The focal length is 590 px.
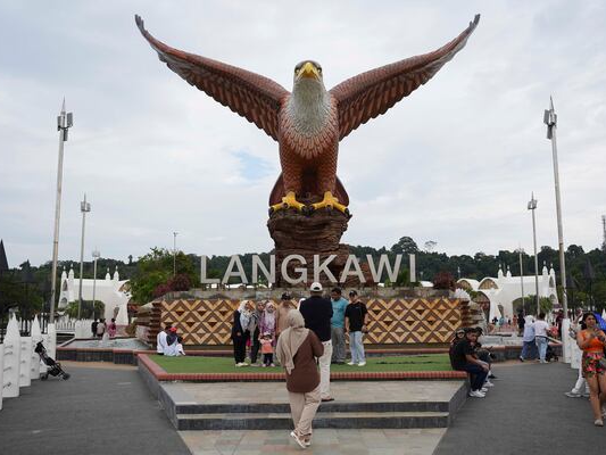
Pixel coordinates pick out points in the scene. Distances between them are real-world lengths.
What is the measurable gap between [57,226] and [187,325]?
1089 centimetres

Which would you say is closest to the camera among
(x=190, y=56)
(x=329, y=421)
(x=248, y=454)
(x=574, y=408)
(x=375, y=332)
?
(x=248, y=454)

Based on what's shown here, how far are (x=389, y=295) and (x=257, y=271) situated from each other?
408 centimetres

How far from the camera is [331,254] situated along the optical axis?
18.7 m

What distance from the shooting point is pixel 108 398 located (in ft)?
32.1

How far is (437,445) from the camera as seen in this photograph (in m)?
6.08

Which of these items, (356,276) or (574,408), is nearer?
(574,408)

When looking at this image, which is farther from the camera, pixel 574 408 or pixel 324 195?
pixel 324 195

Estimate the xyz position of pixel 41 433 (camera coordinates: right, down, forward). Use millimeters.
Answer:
(-3108, 2453, 6985)

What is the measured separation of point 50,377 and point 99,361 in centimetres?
498

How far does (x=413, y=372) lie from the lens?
9422mm

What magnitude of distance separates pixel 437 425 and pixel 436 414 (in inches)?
5.4

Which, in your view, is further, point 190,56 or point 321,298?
point 190,56

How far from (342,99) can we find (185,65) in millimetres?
5484

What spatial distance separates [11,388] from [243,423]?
5.43 m

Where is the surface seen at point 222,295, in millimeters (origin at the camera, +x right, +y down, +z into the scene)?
(-2391, 2004, 17366)

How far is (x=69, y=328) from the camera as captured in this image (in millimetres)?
43278

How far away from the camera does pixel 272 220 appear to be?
19.2m

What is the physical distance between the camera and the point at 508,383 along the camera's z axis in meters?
10.9

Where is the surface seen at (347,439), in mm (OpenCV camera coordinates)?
(481, 2300, 6344)

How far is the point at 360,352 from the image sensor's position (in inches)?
419

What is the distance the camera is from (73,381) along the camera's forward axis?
1260cm

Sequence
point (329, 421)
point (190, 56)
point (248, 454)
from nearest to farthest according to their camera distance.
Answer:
point (248, 454) < point (329, 421) < point (190, 56)
